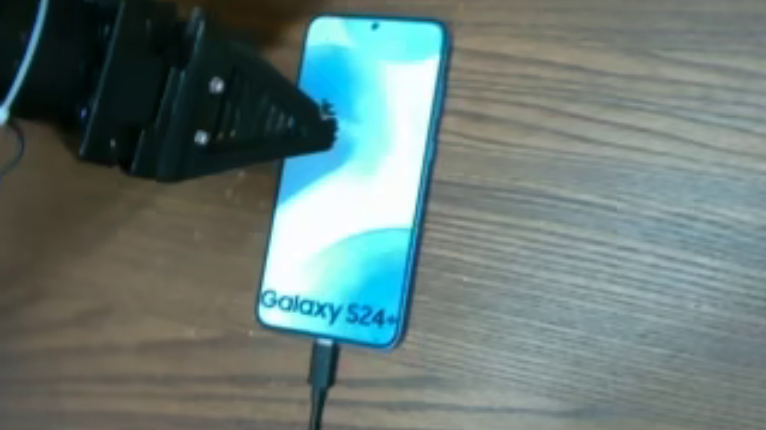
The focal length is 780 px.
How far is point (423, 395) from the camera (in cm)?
36.5
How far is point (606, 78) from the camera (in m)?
0.365
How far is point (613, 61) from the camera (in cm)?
36.5
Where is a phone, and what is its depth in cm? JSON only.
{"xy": [337, 275], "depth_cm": 37.3}
